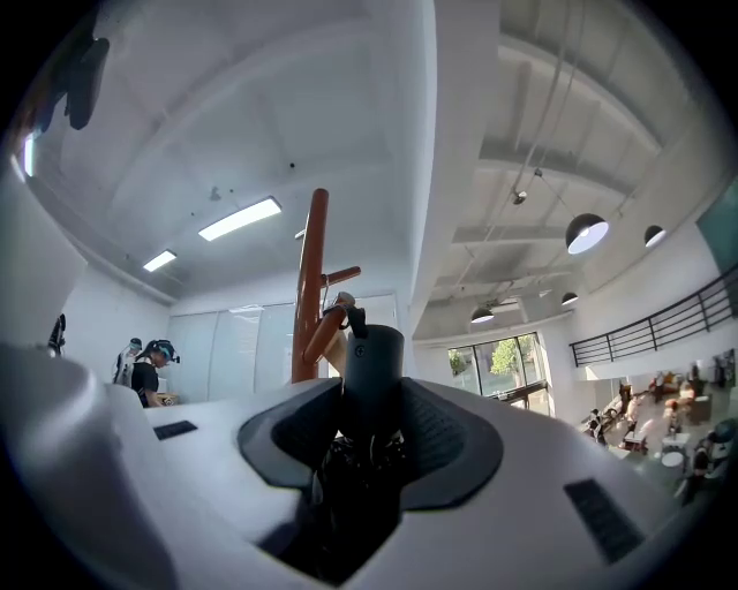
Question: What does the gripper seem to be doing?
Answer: Handling a dark cylindrical object near a wooden stand

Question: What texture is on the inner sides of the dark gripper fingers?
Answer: A fine ridged or bumpy texture

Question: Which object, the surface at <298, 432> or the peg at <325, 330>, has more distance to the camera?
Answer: The peg at <325, 330>

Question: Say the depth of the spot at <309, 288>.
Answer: Around 217 millimetres

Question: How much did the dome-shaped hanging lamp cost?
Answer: The photo can't show what the lamp cost.

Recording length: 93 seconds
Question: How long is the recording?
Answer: 93 seconds

